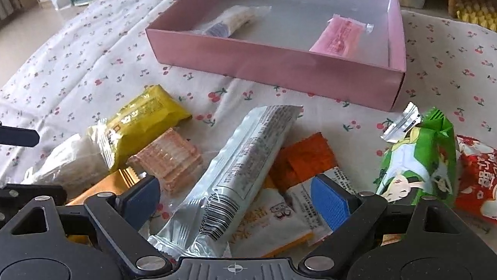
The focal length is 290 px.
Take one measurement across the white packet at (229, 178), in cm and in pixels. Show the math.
Real span ≈ 3.4 cm
Opposite edges: (210, 163), (254, 198)
Apparent span = sqrt((254 - 210)^2 + (198 - 163)^2) = 56 px
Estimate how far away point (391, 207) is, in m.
0.08
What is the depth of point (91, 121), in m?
0.27
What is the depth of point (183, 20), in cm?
33.6
